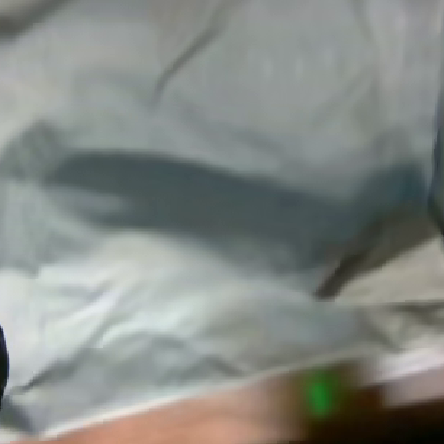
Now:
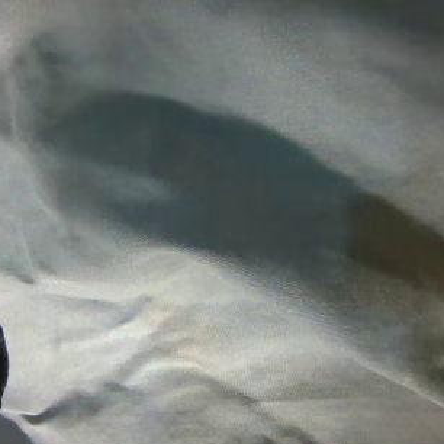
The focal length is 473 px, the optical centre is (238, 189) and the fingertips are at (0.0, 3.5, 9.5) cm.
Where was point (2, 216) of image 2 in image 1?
[14, 232]
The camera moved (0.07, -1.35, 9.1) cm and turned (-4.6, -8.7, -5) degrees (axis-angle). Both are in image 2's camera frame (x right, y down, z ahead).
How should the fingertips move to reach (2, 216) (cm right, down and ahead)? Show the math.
In image 1: (14, 232)
Lens distortion: small
Corrected for the turn = (14, 232) rotated by (4.6, 8.7, 5) degrees = (96, 177)
Disparity in x = 96 - 2 = 94 px
Pixels from centre = 96 - 238 = -142 px
Depth = (focal length × move right - pixels from centre × move ahead) / disparity = (473 × 0.07 - (-142) × 9.1) / 94 = (33.11 - (-1292.2)) / 94 = 1325.31 / 94 = 14.1 cm
Right of the camera = (x - centre x) × depth / focal length = (2 - 238) × 14.1 / 473 = -7.0 cm
Down from the camera = (y - centre y) × depth / focal length = (216 - 189) × 14.1 / 473 = 0.8 cm
From the fingertips = (right, down, depth) - fingertips = (-7.0, 0.8, 14.1) - (0.0, 3.5, 9.5) = (-7.0, -2.7, 4.6) cm
Between the fingers? no
